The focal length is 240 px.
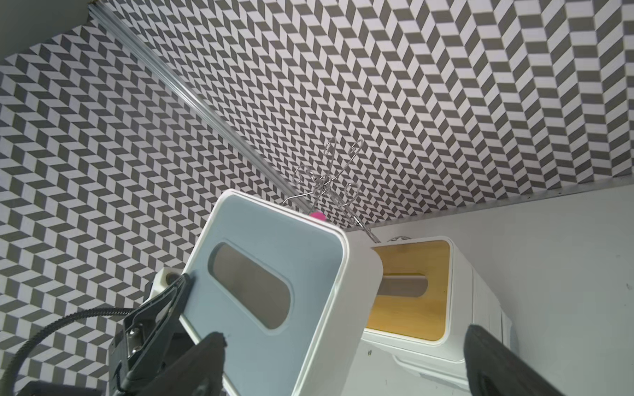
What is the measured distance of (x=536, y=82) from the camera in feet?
1.27

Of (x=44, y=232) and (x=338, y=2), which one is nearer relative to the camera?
(x=338, y=2)

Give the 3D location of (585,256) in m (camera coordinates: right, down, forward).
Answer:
(0.465, 0.094, 0.394)

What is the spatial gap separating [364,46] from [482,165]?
0.35 meters

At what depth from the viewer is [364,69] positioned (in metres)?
0.49

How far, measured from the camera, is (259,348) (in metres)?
0.17

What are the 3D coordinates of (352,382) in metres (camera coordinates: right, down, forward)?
(0.081, 0.389, 0.524)

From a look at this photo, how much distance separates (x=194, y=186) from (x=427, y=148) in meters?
0.66

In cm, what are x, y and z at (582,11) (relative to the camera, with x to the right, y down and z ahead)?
(35.6, -23.5, 31.5)

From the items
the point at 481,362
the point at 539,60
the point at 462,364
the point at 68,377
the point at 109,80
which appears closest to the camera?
the point at 481,362

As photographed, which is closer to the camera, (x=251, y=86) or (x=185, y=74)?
(x=251, y=86)

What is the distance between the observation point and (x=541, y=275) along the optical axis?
418 millimetres

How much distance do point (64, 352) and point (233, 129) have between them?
0.65 meters

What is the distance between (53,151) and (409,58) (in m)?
0.78

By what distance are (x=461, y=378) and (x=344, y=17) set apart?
1.844 feet

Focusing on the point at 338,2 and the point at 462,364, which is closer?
the point at 462,364

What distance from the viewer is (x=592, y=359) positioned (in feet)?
1.05

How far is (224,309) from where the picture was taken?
7.87 inches

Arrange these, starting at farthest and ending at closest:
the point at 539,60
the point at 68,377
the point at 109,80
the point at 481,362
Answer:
the point at 109,80 → the point at 68,377 → the point at 539,60 → the point at 481,362

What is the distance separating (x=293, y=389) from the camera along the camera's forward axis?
0.14 m

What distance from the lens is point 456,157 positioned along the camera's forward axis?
21.21 inches

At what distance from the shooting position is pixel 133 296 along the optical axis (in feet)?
1.92

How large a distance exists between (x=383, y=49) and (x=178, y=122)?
62.0 cm
